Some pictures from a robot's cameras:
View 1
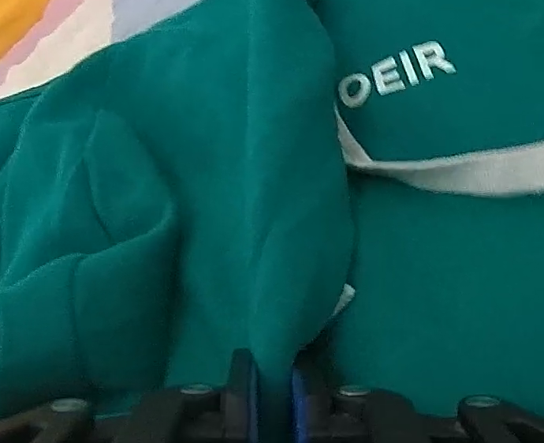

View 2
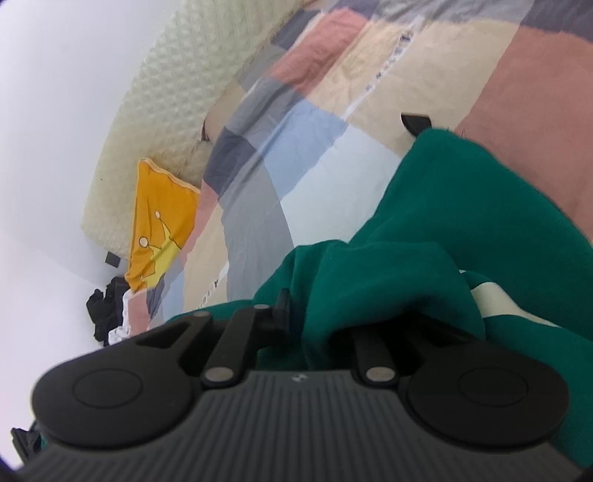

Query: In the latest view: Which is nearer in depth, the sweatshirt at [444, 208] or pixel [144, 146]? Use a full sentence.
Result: Of the sweatshirt at [444, 208] and pixel [144, 146], the one in front from the camera's view is the sweatshirt at [444, 208].
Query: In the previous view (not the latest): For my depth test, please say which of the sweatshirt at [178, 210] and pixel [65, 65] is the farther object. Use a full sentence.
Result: Of the sweatshirt at [178, 210] and pixel [65, 65], the one sitting further away is pixel [65, 65].
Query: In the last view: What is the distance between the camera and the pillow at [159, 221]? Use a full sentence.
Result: The pillow at [159, 221] has a depth from the camera of 92.0 centimeters.
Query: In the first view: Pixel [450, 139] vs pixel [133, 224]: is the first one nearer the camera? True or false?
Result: True.
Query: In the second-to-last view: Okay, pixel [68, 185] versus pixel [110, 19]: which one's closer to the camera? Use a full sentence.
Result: Checking pixel [68, 185] against pixel [110, 19], the one with less depth is pixel [68, 185].
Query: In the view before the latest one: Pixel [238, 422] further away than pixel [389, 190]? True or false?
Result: False.
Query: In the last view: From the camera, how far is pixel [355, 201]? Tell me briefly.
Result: From the lens, pixel [355, 201] is about 29.9 centimeters away.
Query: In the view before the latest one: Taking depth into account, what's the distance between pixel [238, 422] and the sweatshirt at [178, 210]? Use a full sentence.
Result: A string stretched from pixel [238, 422] to the sweatshirt at [178, 210] would measure 14.3 centimeters.
